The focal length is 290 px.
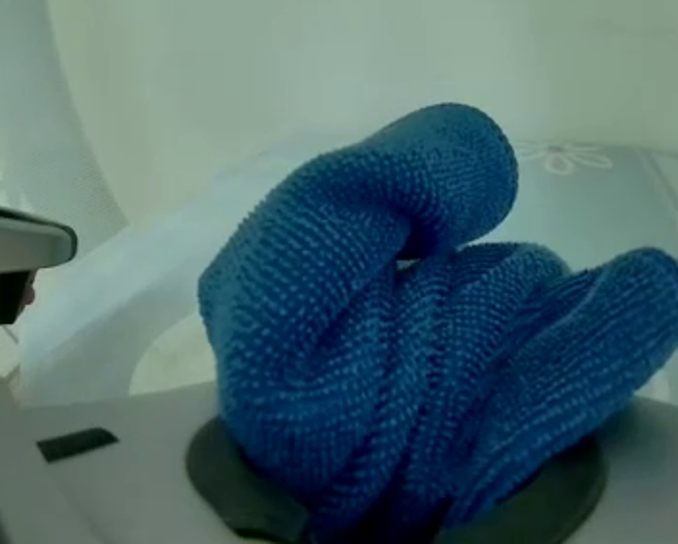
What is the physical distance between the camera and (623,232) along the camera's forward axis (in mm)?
184

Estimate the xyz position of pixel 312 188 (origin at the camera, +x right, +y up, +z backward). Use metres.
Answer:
(-0.006, 0.018, -0.062)

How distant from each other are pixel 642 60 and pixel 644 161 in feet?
0.461

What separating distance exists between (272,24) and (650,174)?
0.753 metres

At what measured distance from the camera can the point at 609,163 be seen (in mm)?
256

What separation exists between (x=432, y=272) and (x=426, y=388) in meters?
0.030

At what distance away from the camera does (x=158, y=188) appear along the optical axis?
1.156 m

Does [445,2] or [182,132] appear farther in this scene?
[182,132]

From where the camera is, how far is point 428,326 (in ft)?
0.235

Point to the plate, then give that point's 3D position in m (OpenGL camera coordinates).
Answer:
[133, 309], at (-0.206, -0.045, -0.280)

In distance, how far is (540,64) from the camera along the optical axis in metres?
0.278

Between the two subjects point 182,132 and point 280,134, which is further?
point 182,132

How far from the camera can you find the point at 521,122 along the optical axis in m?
0.354

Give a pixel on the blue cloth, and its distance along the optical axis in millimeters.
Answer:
(413,330), 72 millimeters

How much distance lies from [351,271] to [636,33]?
0.476m

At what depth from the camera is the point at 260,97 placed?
64.4cm

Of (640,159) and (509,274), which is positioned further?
(640,159)

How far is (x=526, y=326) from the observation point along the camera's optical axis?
6.7 centimetres

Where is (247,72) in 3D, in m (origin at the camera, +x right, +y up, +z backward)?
(-0.251, 0.480, -0.620)
